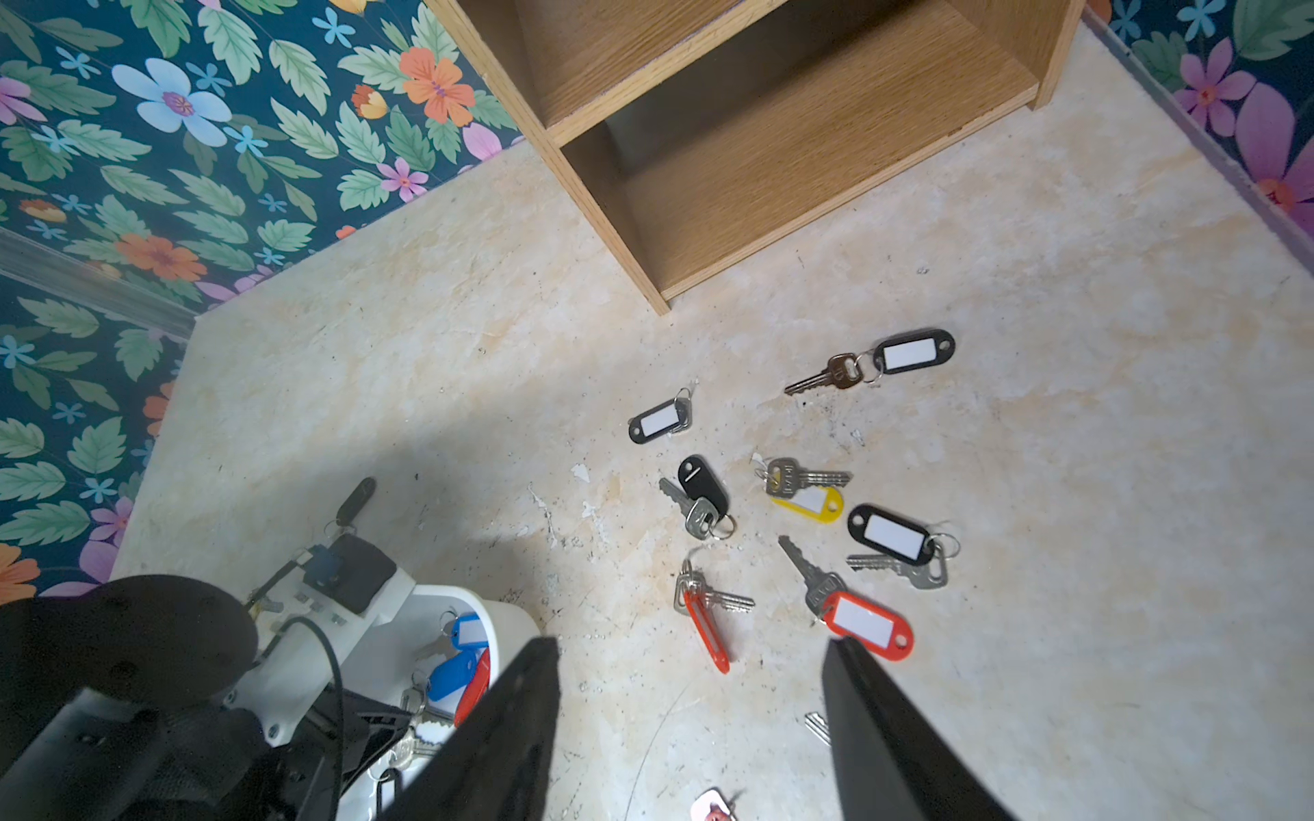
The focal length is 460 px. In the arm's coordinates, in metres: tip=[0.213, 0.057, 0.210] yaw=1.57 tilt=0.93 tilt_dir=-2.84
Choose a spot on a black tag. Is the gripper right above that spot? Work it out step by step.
Black tag: pixel (892, 534)
Spot straight below the gripper: (810, 633)
Gap right in the picture ~ 0.052 m
Gap up in the picture ~ 0.050 m
Picture right, in the arm's axes = (cos(yaw), sin(yaw)) = (cos(1.57), sin(1.57)) = (0.001, 1.000)
Picture up, in the arm's axes = (-sin(yaw), cos(yaw)) = (-1.000, 0.001)
Move = gap right * picture right + gap up * picture up = 0.052 * (0.001, 1.000) + 0.050 * (-1.000, 0.001) = (-0.050, 0.052) m
New position = tip + move = (0.213, 0.057) + (-0.050, 0.052) = (0.163, 0.109) m
Distance to move = sqrt((-0.050)**2 + 0.052**2) = 0.072 m
Lined up (within 0.02 m)? 0.072 >= 0.02, so no
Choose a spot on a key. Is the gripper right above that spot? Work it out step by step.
Key: pixel (842, 374)
Spot straight below the gripper: (810, 633)
Gap right in the picture ~ 0.037 m
Gap up in the picture ~ 0.150 m
Picture right, in the arm's axes = (cos(yaw), sin(yaw)) = (cos(1.57), sin(1.57)) = (0.001, 1.000)
Picture up, in the arm's axes = (-sin(yaw), cos(yaw)) = (-1.000, 0.001)
Move = gap right * picture right + gap up * picture up = 0.037 * (0.001, 1.000) + 0.150 * (-1.000, 0.001) = (-0.150, 0.037) m
New position = tip + move = (0.213, 0.057) + (-0.150, 0.037) = (0.063, 0.094) m
Distance to move = sqrt((-0.150)**2 + 0.037**2) = 0.154 m
Lined up (within 0.02 m)? 0.154 >= 0.02, so no
